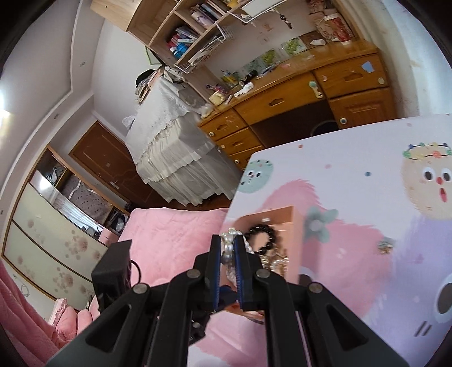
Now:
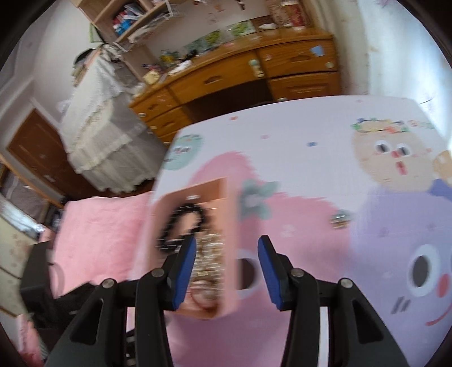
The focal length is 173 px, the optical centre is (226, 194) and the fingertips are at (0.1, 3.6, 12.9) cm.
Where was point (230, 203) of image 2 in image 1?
[296, 226]
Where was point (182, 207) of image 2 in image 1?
[255, 227]
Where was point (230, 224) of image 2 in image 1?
[295, 245]
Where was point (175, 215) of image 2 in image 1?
[248, 234]
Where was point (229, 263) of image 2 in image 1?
[291, 277]
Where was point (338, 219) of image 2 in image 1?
[382, 245]
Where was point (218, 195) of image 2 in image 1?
[286, 219]
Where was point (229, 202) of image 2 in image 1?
[295, 226]
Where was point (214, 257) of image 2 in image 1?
[280, 271]
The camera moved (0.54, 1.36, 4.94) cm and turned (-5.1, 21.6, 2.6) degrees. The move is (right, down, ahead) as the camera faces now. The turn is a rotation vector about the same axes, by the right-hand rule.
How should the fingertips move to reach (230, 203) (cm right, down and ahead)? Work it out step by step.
In image 1: (296, 226)
Lens distortion: small
With the camera's turn undone = (296, 226) rotated by (5.1, -21.6, -2.6) degrees = (228, 207)
Disparity in y = 207 - 203 = 4 px, too small to triangulate
Depth ~ 22.7 cm
Right of the camera = (x - centre x) * depth / focal length = (230 - 226) * 22.7 / 173 = 0.5 cm
Down from the camera = (y - centre y) * depth / focal length = (203 - 194) * 22.7 / 173 = 1.2 cm
Offset = (right, down, depth) - fingertips = (0.5, 1.2, 22.7) - (0.1, 3.6, 12.9) = (0.4, -2.4, 9.8) cm
Is that point where the fingertips would close? no
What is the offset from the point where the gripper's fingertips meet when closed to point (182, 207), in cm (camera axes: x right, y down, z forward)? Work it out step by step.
In image 1: (255, 227)
Lens distortion: small
With the camera's turn undone = (255, 227) rotated by (5.1, -21.6, -2.6) degrees = (190, 211)
Disparity in x = 190 - 182 = 8 px, too small to triangulate
Depth ~ 28.9 cm
Right of the camera ~ -7.6 cm
Down from the camera ~ 2.2 cm
Offset = (right, down, depth) - fingertips = (-7.6, 2.2, 28.9) - (0.1, 3.6, 12.9) = (-7.7, -1.4, 16.0) cm
Is that point where the fingertips would close? no
